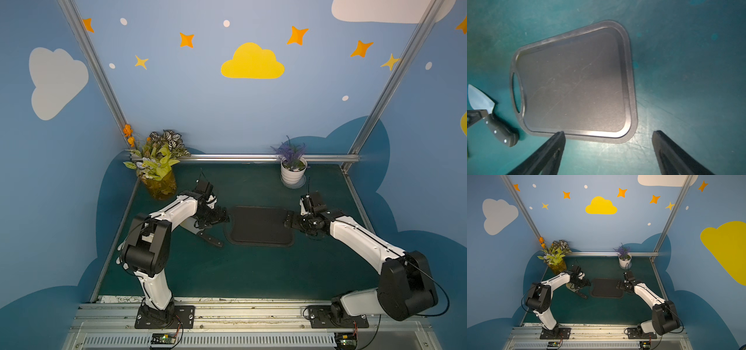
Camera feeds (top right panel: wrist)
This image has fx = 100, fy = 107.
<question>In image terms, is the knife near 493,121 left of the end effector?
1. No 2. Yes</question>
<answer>2</answer>
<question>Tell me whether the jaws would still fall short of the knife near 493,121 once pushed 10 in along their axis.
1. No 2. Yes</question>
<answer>1</answer>
